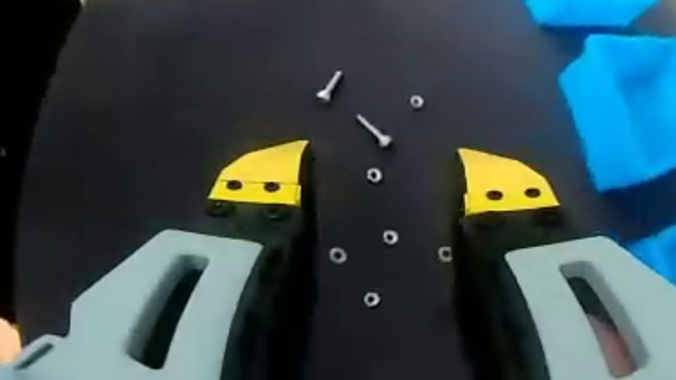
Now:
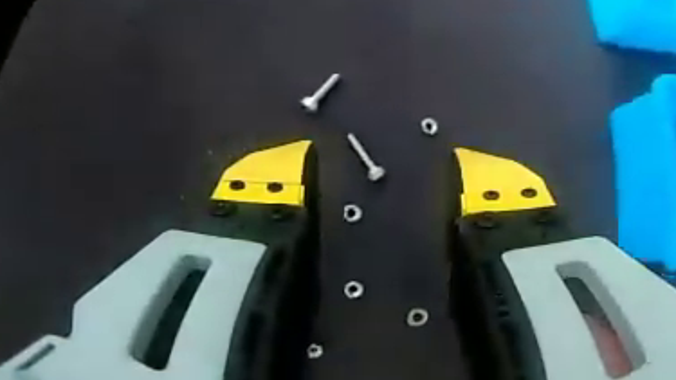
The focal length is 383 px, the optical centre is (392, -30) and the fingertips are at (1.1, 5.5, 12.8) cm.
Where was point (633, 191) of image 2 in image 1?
[593, 133]
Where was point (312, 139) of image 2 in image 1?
[309, 138]
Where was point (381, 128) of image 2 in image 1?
[380, 109]
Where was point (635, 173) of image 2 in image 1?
[590, 119]
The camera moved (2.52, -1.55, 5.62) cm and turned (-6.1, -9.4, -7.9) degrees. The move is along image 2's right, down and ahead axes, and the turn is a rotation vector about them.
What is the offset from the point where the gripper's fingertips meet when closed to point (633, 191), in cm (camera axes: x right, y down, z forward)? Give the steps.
In image 1: (593, 133)
Lens distortion: too large to triangulate
Estimated depth ≈ 17.0 cm
Right of the camera ≈ 14.7 cm
Down from the camera ≈ 13.5 cm
Offset = (right, down, depth) - fingertips = (14.7, 13.5, 17.0) - (1.1, 5.5, 12.8) = (13.6, 8.0, 4.2) cm
Between the fingers? no
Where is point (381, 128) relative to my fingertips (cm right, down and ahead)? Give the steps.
In image 1: (380, 109)
Lens distortion: small
Without the rotation = (380, 109) rotated by (6.1, 9.4, 7.9) degrees = (427, 66)
Parallax in y = 66 - 128 = -62 px
Pixels from centre = 66 - (-30) = 96 px
Depth = (focal length * move down - pixels from centre * move ahead) / parallax = (383 * (-1.55) - 96 * 5.62) / (-62) = (-593.65 - 539.52) / (-62) = -1133.17 / (-62) = 18.3 cm
Right of the camera ≈ -0.6 cm
Down from the camera ≈ 8.0 cm
Offset = (right, down, depth) - fingertips = (-0.6, 8.0, 18.3) - (1.1, 5.5, 12.8) = (-1.7, 2.5, 5.5) cm
Between the fingers? no
